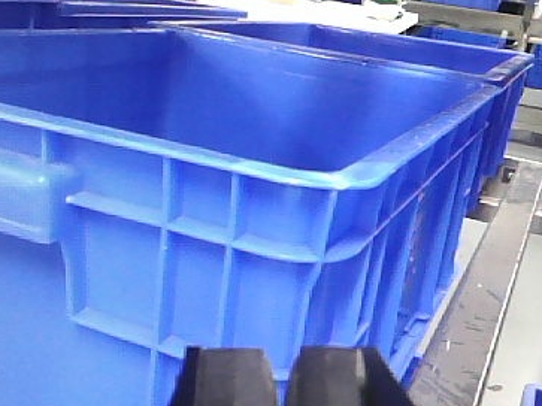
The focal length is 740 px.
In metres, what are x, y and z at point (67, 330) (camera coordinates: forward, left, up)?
(0.299, 0.082, -0.052)

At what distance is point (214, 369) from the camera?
10.3cm

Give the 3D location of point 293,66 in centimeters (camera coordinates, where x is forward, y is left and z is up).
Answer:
(64.3, -2.0, 12.0)

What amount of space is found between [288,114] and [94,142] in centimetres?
40.6

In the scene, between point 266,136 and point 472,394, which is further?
point 266,136

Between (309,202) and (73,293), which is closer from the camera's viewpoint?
(309,202)

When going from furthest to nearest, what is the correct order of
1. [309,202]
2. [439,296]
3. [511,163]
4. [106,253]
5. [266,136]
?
1. [511,163]
2. [266,136]
3. [439,296]
4. [106,253]
5. [309,202]

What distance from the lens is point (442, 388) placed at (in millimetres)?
433

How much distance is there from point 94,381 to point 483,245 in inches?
18.71

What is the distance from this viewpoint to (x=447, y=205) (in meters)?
0.47

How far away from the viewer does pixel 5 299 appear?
309 millimetres

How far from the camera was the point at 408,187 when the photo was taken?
33.6cm

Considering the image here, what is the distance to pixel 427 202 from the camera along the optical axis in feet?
1.34

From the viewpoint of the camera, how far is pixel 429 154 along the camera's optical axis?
0.36 m

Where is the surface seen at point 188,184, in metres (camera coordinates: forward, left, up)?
(0.253, 0.028, 0.006)

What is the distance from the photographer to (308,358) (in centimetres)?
11.0

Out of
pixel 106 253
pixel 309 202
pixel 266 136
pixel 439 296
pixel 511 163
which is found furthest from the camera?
pixel 511 163

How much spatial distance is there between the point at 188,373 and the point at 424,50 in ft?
3.01

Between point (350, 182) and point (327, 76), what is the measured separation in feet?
1.33

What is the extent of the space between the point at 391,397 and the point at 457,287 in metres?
0.50

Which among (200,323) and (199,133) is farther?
(199,133)

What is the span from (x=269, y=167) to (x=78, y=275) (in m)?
0.09

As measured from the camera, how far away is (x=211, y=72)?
0.68 metres
